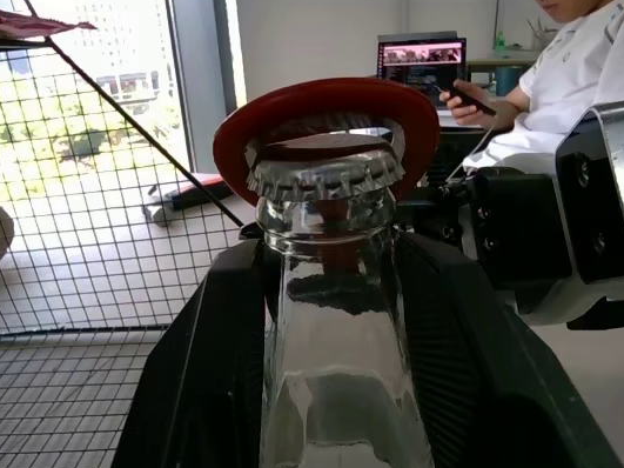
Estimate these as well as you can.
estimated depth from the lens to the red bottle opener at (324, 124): 8.2 centimetres.
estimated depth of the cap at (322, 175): 7.9 centimetres.
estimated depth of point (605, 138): 11.8 centimetres.
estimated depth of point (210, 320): 7.2 centimetres.
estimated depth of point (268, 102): 7.6 centimetres.
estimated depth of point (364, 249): 8.8 centimetres.
